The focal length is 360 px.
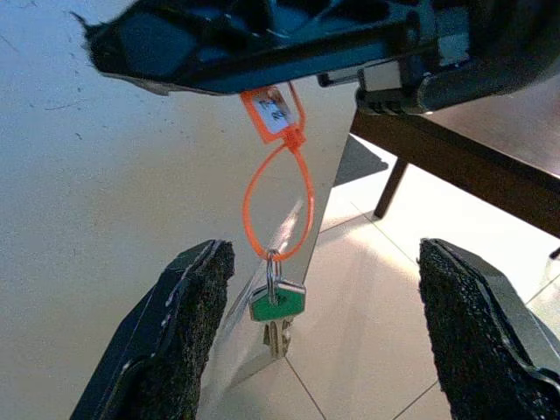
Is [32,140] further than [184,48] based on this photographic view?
Yes

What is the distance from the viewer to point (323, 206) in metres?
0.492

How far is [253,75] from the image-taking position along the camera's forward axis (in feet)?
0.271

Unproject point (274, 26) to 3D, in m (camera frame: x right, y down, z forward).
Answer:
(-0.002, -0.040, 0.078)

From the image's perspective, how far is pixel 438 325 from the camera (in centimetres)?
9.3

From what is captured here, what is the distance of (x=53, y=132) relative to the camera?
0.250 m

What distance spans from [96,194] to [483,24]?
30.0 centimetres

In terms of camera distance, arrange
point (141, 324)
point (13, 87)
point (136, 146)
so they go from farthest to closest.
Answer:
point (136, 146)
point (13, 87)
point (141, 324)

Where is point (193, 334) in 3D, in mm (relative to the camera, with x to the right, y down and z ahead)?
(-21, 29, 81)

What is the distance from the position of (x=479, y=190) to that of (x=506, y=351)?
1.351 feet

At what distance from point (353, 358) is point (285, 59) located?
98.5 centimetres

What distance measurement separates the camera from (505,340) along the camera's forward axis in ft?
0.222

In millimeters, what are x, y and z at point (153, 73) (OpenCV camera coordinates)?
(-29, -30, 79)

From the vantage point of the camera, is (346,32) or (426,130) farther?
(426,130)

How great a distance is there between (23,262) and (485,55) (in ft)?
1.172

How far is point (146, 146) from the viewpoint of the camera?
0.972ft

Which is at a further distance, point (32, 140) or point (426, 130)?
point (426, 130)

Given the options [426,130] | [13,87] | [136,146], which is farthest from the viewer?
[426,130]

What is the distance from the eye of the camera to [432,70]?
88 mm

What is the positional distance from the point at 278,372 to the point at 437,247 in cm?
88.0

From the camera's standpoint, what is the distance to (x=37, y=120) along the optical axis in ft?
0.783

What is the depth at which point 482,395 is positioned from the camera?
7.1 centimetres

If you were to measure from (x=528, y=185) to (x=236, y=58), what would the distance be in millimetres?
417
